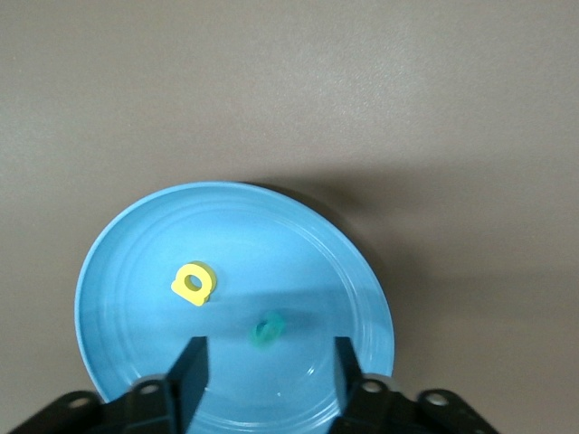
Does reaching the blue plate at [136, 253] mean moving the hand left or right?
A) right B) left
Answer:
B
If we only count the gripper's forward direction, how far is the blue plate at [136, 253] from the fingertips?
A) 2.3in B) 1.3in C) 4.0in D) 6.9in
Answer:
A
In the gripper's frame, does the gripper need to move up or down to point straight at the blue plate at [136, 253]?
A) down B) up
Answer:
B
